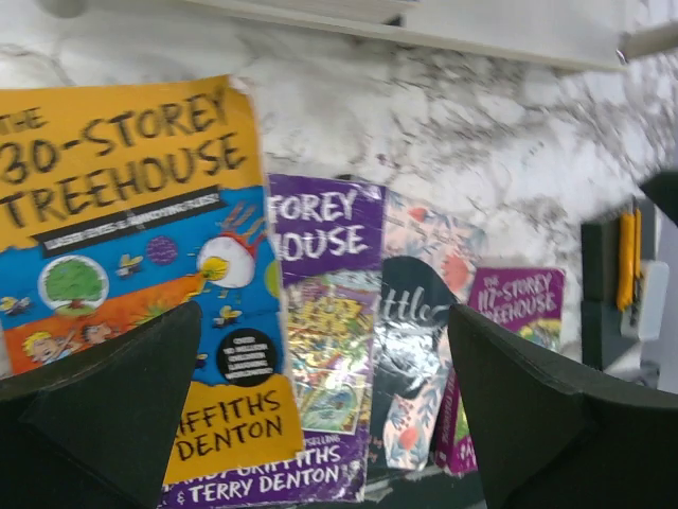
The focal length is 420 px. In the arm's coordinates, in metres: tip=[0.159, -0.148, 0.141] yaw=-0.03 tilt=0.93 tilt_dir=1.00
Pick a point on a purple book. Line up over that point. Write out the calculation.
Purple book: pixel (325, 222)
Spot straight below the gripper: (248, 283)
Offset right in the image: about 0.054 m
Offset up in the image: about 0.030 m
Image right, in the arm's axes = (cos(yaw), sin(yaw)) = (cos(-0.03), sin(-0.03)) = (1.000, -0.030)
Image up, in the arm's axes = (-sin(yaw), cos(yaw)) = (0.030, 1.000)
Move = offset right * image right + offset up * image up = 0.054 * (1.000, -0.030) + 0.030 * (0.030, 1.000) = (0.055, 0.028) m
New position = tip + move = (0.159, -0.148) + (0.055, 0.028) = (0.214, -0.120) m
Distance to move = sqrt(0.055^2 + 0.028^2) = 0.062 m
Lined up before moving (within 0.02 m)? 0.062 >= 0.02, so no
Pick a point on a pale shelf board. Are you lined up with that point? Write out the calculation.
Pale shelf board: pixel (566, 34)
Spot straight below the gripper: (248, 283)
Offset right in the image: about 0.282 m
Offset up in the image: about 0.184 m
Image right, in the arm's axes = (cos(yaw), sin(yaw)) = (cos(-0.03), sin(-0.03)) = (1.000, -0.030)
Image up, in the arm's axes = (-sin(yaw), cos(yaw)) = (0.030, 1.000)
Move = offset right * image right + offset up * image up = 0.282 * (1.000, -0.030) + 0.184 * (0.030, 1.000) = (0.288, 0.176) m
New position = tip + move = (0.159, -0.148) + (0.288, 0.176) = (0.447, 0.028) m
Distance to move = sqrt(0.288^2 + 0.176^2) = 0.338 m
Lined up (within 0.02 m)? 0.338 >= 0.02, so no
